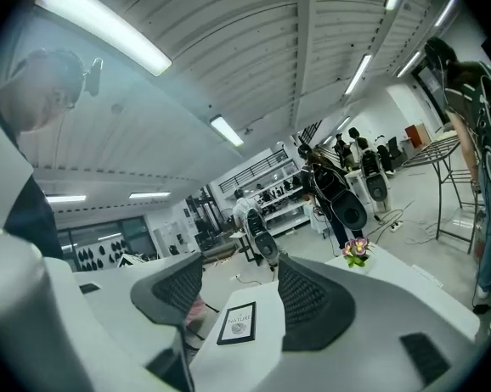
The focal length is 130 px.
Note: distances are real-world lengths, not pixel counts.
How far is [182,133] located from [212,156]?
4.606 ft

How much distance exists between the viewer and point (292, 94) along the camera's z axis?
2.368 metres

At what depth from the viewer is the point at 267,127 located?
11.187 feet

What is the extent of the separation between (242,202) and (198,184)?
99.44 inches

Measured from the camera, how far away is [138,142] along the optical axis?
167.8 centimetres

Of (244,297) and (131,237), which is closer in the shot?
(244,297)

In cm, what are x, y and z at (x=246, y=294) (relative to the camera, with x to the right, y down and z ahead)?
(0.9, 55.7, 61.9)

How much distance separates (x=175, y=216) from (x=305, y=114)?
5566 millimetres

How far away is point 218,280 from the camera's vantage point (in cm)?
255.0

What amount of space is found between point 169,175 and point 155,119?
2016 millimetres

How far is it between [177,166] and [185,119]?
152.7cm

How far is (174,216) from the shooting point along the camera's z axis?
4.254 m

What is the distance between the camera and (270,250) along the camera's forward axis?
201.8 cm

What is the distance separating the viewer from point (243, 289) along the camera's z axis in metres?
0.687

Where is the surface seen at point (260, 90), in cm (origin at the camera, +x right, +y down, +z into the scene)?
(28.1, -194.7, 194.8)

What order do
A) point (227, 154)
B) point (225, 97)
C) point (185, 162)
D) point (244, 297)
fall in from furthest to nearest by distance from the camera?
1. point (227, 154)
2. point (185, 162)
3. point (225, 97)
4. point (244, 297)

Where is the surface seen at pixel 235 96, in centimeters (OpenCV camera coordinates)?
(-16.4, -172.9, 187.5)

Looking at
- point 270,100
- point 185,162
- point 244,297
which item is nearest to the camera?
point 244,297

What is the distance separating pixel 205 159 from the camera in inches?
133.58

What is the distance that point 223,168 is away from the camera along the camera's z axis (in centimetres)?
432.6

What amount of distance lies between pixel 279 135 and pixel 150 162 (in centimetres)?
373.3

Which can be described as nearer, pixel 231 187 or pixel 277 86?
pixel 277 86

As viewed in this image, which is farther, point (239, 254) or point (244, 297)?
point (239, 254)
